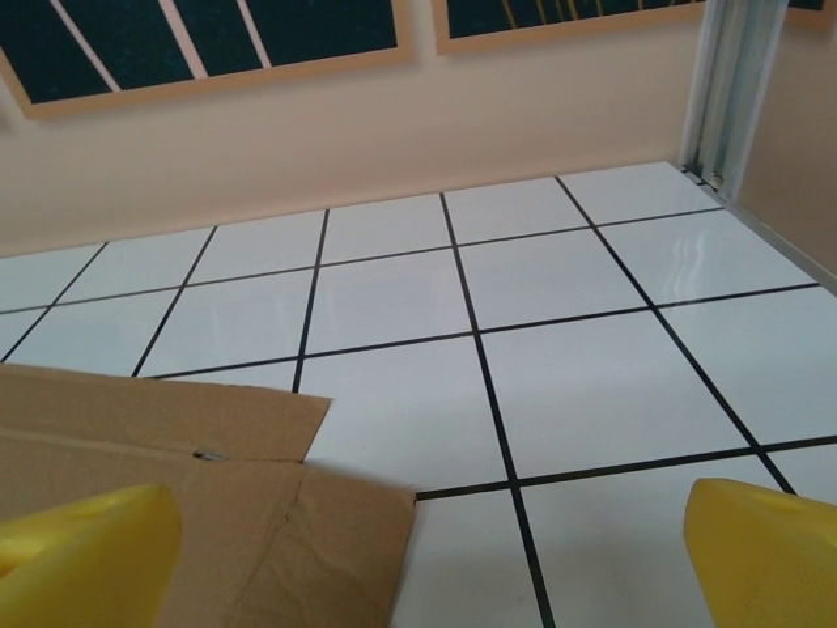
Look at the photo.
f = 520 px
Are the parallel jaws to the right of the cardboard at (292, 543)? Answer yes or no.
Answer:
yes
Compared with the cardboard at (292, 543), is the white tile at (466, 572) further right or left in the photo?
Answer:
right
gripper needs to back off from the white tile — up or down in the frame?
Answer:
up
